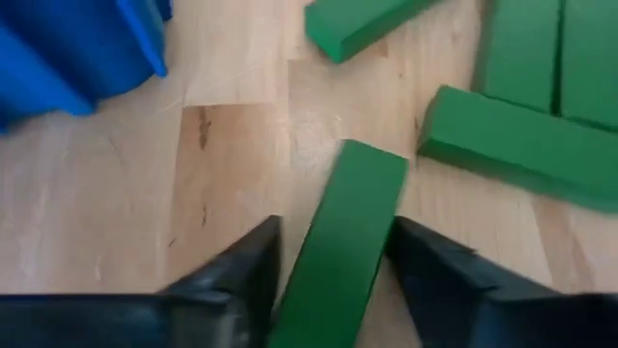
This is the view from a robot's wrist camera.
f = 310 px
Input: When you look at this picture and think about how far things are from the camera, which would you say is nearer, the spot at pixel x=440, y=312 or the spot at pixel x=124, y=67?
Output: The spot at pixel x=440, y=312
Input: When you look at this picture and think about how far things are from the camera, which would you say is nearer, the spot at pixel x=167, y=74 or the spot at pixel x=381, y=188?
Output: The spot at pixel x=381, y=188
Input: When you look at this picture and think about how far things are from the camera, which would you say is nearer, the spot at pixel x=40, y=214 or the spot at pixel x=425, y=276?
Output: The spot at pixel x=425, y=276
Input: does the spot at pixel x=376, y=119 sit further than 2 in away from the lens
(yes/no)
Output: Yes
